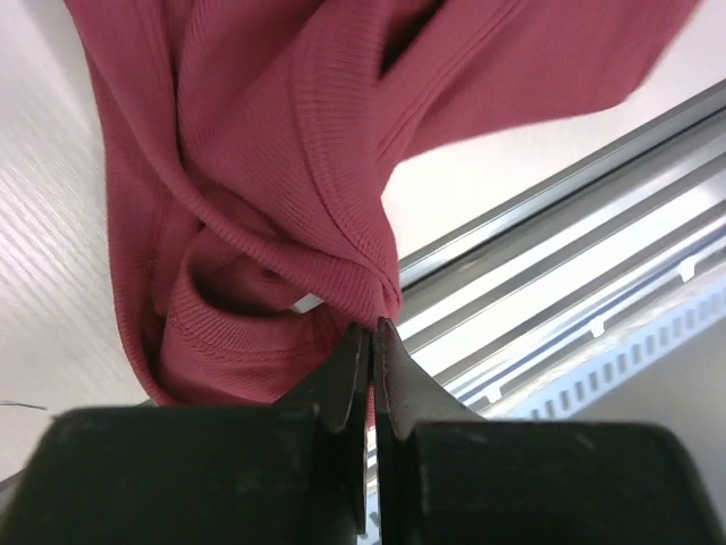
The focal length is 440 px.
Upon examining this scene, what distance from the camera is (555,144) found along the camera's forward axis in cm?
20.9

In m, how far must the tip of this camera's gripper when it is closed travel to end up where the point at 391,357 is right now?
0.043

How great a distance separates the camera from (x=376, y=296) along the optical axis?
0.140 meters

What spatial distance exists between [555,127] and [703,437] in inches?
13.31

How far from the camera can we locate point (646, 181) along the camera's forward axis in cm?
23.9

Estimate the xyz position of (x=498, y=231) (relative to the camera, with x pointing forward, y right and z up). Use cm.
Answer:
(21.6, 6.3, 2.1)

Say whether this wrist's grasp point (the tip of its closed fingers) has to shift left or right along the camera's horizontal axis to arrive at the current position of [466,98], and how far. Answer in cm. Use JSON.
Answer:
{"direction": "right", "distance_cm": 3.3}

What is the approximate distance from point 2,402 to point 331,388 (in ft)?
0.500

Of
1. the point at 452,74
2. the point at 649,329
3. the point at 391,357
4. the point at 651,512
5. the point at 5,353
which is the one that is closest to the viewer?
the point at 651,512

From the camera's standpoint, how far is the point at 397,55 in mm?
129

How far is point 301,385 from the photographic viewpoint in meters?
0.090

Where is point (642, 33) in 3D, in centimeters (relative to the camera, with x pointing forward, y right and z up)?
(15.8, 9.9, 8.6)

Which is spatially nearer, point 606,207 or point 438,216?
point 438,216

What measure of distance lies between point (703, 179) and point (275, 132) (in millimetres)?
259

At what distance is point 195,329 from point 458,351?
0.140m

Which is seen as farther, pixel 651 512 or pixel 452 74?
pixel 452 74

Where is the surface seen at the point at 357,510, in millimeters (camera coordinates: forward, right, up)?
(72, -2, -39)

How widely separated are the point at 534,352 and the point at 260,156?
200 millimetres

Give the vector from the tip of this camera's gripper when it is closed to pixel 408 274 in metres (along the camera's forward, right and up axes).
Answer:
(0.057, 0.018, 0.019)

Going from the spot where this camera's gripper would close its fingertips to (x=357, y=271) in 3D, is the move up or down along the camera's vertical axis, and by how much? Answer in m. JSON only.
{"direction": "up", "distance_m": 0.020}

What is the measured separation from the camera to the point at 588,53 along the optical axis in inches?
6.15

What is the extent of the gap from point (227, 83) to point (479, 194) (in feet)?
0.405

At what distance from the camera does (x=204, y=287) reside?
15.0 centimetres

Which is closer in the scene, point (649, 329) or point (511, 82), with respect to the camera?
point (511, 82)

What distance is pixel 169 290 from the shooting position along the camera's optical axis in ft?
0.518

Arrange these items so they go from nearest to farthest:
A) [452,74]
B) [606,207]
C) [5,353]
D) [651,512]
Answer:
[651,512] < [452,74] < [5,353] < [606,207]

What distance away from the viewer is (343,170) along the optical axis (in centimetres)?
12.4
